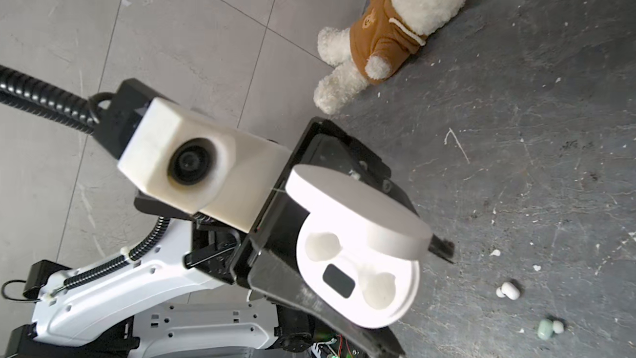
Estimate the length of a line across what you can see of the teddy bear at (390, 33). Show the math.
Real size ≈ 11.5 cm
Edge pixels: (366, 8), (410, 55)
Size in the image = √((410 - 366)² + (55 - 8)²) = 64 px
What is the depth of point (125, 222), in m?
0.66
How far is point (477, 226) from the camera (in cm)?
45.4
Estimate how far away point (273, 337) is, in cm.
51.2
